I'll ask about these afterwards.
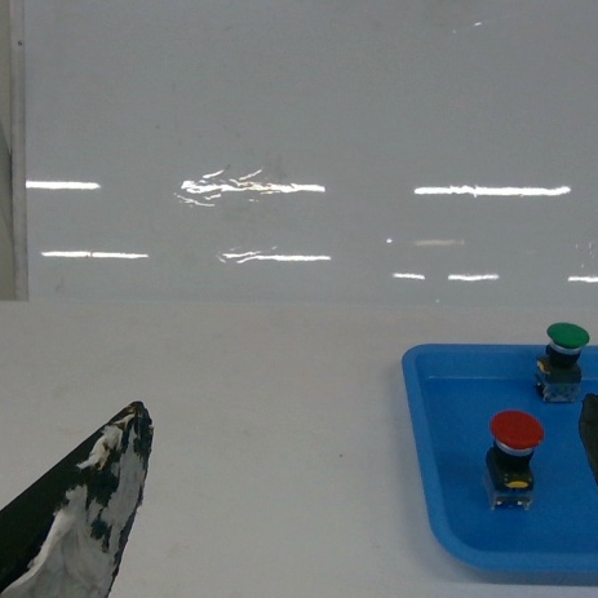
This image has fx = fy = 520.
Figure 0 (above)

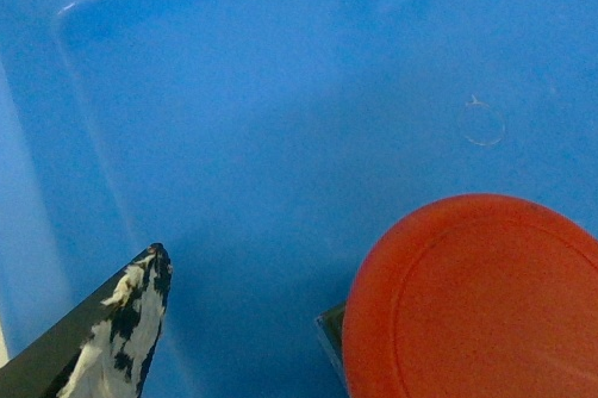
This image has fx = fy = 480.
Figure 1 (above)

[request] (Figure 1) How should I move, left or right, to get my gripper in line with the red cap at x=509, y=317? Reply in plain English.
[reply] With respect to the fingers, the red cap at x=509, y=317 is located on the right.
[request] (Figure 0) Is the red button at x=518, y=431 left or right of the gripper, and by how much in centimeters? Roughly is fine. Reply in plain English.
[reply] The lateral move that lines the hand up with the red button at x=518, y=431 is 14 centimetres right.
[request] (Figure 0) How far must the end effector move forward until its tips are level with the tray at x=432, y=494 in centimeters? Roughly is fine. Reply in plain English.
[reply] For the fingertips to be even with the tray at x=432, y=494, the arm must advance 19 centimetres.
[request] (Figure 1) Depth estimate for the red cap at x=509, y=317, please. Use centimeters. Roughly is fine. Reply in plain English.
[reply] Looking through the camera, the red cap at x=509, y=317 is about 6 centimetres away.
